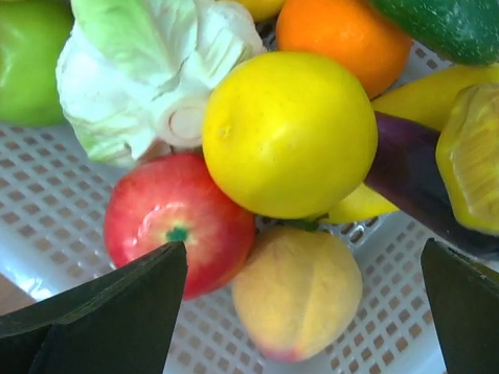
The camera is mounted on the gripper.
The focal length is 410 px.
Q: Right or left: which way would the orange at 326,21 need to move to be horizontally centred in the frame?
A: Left
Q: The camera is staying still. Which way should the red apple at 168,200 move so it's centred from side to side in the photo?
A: Right
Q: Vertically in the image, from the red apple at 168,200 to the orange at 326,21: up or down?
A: Up
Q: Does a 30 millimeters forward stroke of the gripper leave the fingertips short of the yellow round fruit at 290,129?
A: Yes
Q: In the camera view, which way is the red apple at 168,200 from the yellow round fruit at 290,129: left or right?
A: Left
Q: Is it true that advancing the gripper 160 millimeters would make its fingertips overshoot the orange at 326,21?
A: Yes
